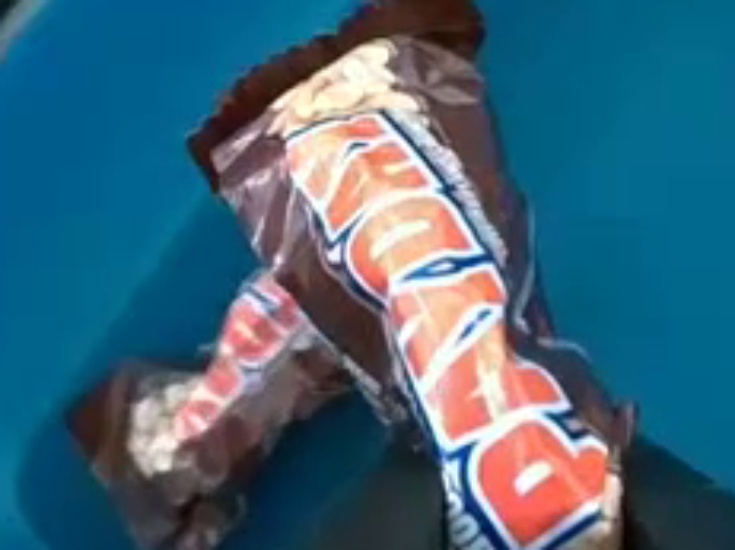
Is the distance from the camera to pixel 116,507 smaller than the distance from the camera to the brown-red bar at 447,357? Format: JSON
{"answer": false}
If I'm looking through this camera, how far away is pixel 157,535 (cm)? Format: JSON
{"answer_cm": 20.7}
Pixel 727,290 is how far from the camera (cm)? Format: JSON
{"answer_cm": 20.4}
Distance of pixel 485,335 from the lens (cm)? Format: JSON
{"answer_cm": 9.2}
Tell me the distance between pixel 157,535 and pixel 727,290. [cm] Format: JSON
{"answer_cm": 12.4}
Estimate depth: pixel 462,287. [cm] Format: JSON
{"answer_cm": 9.5}
